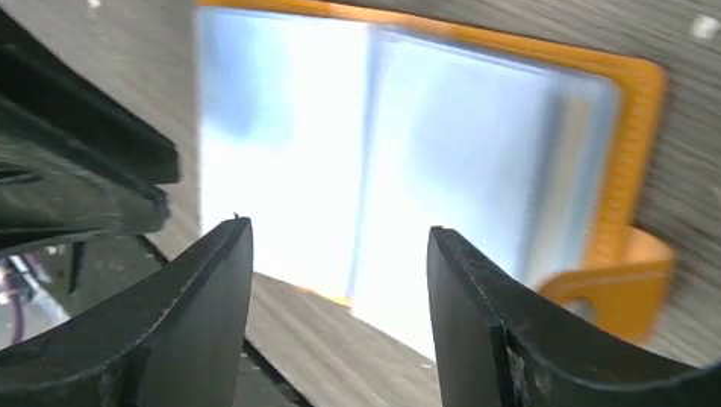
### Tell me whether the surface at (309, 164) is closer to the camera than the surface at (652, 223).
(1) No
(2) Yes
(1)

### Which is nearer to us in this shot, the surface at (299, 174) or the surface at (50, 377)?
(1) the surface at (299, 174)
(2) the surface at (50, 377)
(2)

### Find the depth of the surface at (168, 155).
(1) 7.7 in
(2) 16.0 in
(1)

